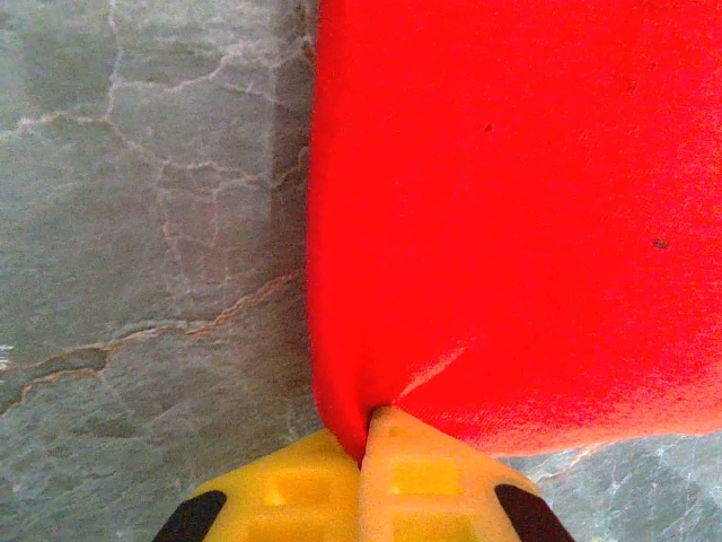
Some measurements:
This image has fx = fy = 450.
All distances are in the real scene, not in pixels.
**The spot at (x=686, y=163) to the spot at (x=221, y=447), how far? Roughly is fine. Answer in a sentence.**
The real-world distance between the spot at (x=686, y=163) and the spot at (x=221, y=447) is approximately 116 mm.

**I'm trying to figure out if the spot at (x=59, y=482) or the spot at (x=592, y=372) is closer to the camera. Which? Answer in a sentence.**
Of the spot at (x=59, y=482) and the spot at (x=592, y=372), the lower depth value goes to the spot at (x=59, y=482).

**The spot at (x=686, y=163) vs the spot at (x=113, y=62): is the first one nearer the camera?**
No

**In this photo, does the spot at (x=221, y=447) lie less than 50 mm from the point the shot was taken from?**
No

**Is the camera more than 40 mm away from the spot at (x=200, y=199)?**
Yes

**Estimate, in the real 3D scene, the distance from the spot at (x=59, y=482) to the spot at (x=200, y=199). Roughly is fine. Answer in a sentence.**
The spot at (x=200, y=199) lies at a distance from the spot at (x=59, y=482) of about 55 mm.

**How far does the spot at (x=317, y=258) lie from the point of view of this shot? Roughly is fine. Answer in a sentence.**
The distance between the lens and the spot at (x=317, y=258) is 79 mm.

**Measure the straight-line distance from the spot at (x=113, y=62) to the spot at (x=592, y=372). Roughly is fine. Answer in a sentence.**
The spot at (x=113, y=62) and the spot at (x=592, y=372) sit about 117 mm from each other.

